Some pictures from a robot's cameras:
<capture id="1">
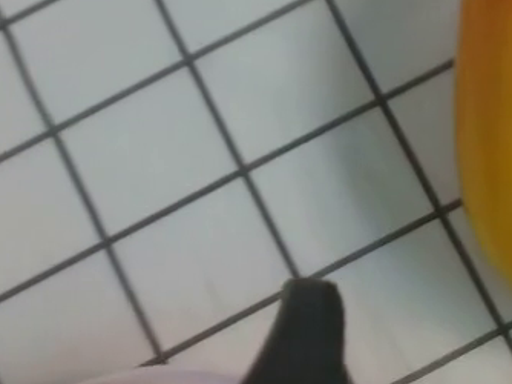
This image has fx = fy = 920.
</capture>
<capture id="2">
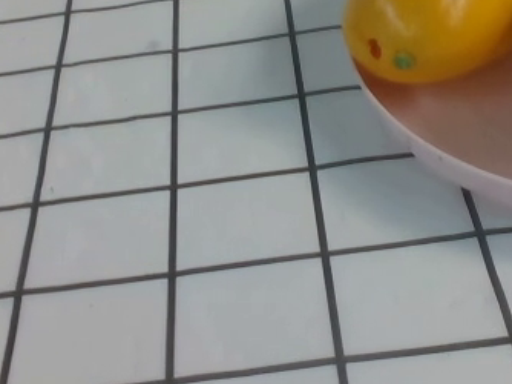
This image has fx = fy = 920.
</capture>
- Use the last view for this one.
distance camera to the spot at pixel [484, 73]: 336 millimeters.
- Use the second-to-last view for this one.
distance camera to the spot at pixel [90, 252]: 294 millimeters.
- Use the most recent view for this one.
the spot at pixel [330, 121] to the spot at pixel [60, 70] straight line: 120 millimeters.
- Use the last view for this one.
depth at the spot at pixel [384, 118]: 305 millimeters.
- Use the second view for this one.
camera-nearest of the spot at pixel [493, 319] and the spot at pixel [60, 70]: The spot at pixel [493, 319].
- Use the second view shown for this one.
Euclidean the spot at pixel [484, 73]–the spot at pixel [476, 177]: 70 millimeters.
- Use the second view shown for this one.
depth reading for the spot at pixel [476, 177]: 280 millimeters.
